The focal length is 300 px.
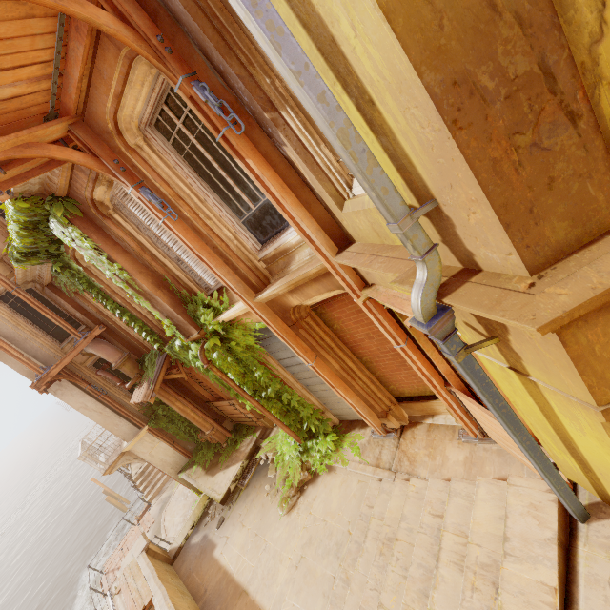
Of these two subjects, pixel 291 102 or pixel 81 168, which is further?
pixel 81 168

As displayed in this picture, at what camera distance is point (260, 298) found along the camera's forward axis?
18.8ft

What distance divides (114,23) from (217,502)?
11758 millimetres

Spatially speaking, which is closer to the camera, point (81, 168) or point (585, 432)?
point (585, 432)

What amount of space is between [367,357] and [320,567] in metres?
4.37

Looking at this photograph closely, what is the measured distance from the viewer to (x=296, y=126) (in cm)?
320

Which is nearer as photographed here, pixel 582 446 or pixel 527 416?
pixel 582 446

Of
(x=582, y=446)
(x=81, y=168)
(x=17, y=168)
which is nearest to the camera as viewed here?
(x=582, y=446)

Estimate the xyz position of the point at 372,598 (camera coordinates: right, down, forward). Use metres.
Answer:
(1.05, 4.56, 4.75)

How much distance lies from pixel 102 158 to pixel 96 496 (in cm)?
6105

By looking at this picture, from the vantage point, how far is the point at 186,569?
29.0 feet

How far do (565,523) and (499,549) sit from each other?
75 cm

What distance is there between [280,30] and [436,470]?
700 cm

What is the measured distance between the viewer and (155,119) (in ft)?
15.5

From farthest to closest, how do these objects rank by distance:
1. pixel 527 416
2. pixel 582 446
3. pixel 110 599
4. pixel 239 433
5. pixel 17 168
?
pixel 110 599 → pixel 239 433 → pixel 17 168 → pixel 527 416 → pixel 582 446

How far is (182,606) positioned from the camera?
7023 mm

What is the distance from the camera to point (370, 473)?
6918 mm

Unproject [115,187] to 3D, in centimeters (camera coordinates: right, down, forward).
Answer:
(-351, -218, 566)

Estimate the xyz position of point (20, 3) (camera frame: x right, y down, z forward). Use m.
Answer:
(-2.81, -2.97, 3.01)

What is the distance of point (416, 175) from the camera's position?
1739 mm

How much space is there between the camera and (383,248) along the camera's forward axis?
3295mm

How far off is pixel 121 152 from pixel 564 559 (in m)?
7.66

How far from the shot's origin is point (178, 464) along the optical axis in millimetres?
13164
